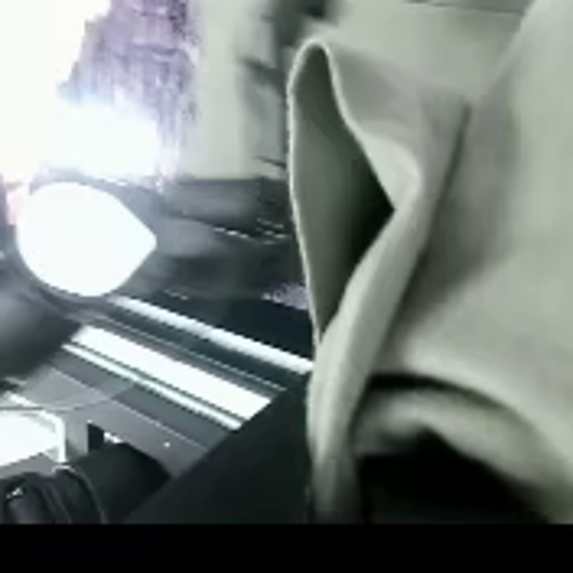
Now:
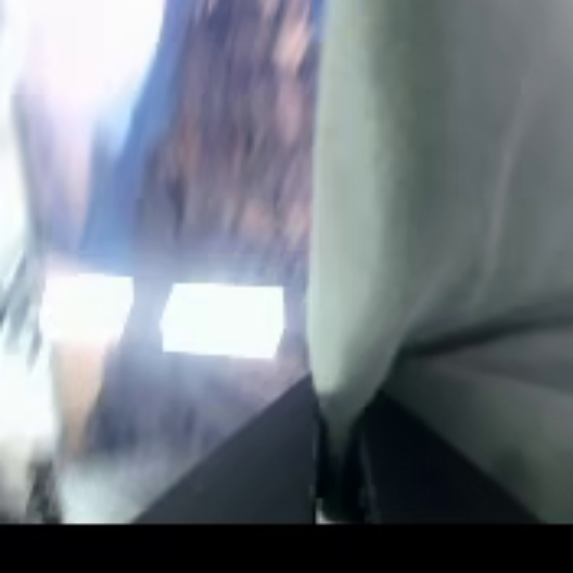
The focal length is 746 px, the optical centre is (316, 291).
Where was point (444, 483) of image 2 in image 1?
on the gripper
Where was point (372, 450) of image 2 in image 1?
on the gripper
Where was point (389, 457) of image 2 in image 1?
on the gripper
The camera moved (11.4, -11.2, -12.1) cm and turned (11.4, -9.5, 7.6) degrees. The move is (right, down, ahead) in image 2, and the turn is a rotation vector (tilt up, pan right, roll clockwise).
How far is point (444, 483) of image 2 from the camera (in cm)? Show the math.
Match in image 1: it moves with the camera, so can't triangulate
Depth ≈ 10.9 cm
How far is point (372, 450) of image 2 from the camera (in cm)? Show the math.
Match in image 1: it moves with the camera, so can't triangulate
Depth ≈ 12.7 cm
